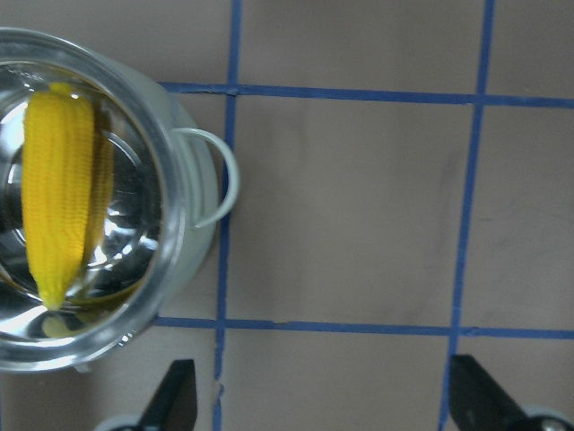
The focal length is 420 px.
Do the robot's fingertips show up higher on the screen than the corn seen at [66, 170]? No.
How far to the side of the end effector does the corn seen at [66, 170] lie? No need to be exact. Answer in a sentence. I need to move sideways to line up with the corn seen at [66, 170], and the move is 19 centimeters left.
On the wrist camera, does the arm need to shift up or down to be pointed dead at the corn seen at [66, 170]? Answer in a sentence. In the camera picture, the vertical way to aim at the corn seen at [66, 170] is up.
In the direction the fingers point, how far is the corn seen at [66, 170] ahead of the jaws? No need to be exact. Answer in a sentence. Depth-wise, along the approach, the corn seen at [66, 170] lies in front of the fingers by 17 centimeters.
